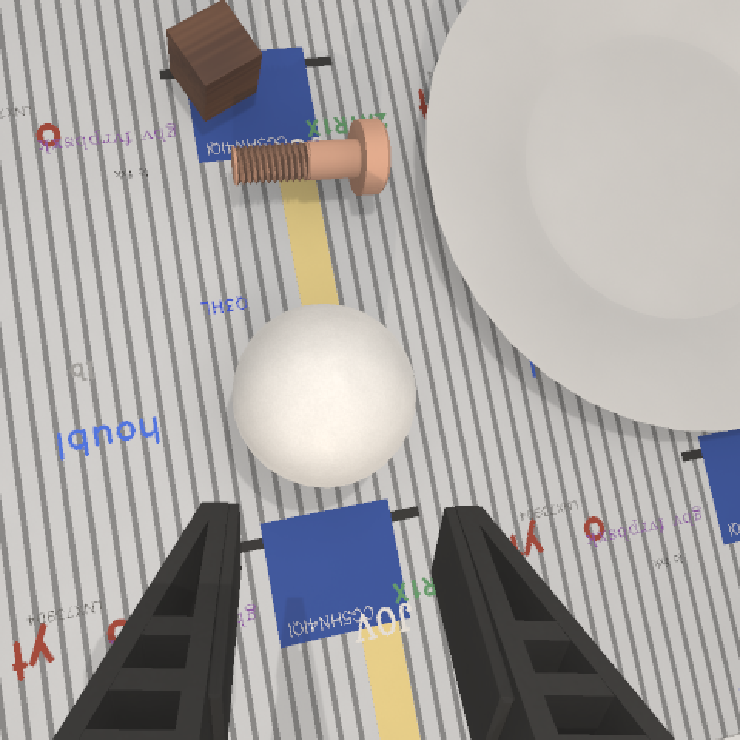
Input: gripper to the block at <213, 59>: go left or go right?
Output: left
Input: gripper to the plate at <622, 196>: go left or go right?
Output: right
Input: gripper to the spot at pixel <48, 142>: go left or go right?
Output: left
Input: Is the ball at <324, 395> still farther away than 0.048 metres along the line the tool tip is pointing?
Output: Yes
